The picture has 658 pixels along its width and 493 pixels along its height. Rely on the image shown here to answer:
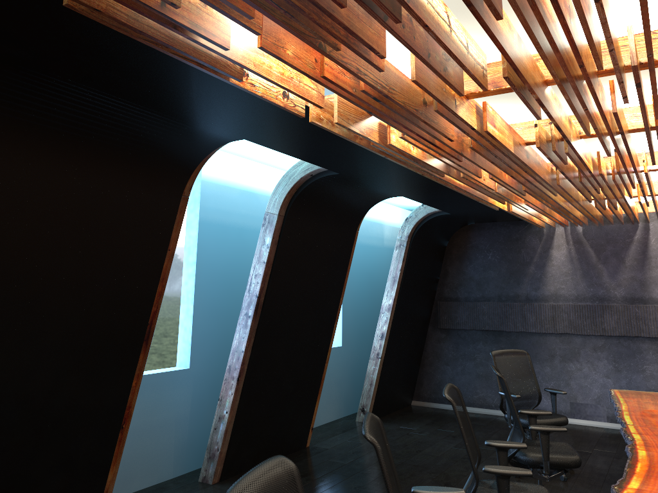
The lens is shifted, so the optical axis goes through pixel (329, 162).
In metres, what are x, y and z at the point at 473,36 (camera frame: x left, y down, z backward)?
(-0.98, -0.85, -3.81)

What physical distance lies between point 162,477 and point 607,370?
6.34 metres

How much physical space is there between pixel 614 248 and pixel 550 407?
2.62 meters

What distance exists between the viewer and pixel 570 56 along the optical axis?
2.79 m

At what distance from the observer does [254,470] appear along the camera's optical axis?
2071 millimetres

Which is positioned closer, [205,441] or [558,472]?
[558,472]

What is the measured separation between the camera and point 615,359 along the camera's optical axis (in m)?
8.26

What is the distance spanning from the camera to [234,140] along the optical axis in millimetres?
4447

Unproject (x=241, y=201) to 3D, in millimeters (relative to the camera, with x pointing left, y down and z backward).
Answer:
(1115, 499, -7167)

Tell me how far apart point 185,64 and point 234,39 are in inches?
19.2

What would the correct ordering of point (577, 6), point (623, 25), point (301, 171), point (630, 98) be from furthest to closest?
point (301, 171)
point (630, 98)
point (623, 25)
point (577, 6)

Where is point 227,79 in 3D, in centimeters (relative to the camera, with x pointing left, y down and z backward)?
(52, -42, -287)

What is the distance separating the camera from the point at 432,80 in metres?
3.06

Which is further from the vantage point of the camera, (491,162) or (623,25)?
(491,162)

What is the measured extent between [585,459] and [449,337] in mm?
3213

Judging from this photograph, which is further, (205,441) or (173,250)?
(205,441)

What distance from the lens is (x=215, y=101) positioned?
357cm

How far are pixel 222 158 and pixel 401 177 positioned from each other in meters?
2.37

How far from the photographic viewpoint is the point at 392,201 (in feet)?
34.7

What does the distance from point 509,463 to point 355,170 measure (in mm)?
2890

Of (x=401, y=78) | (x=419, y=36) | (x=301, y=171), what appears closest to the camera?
(x=419, y=36)

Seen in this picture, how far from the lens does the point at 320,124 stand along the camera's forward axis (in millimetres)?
3632

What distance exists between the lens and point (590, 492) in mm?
5484
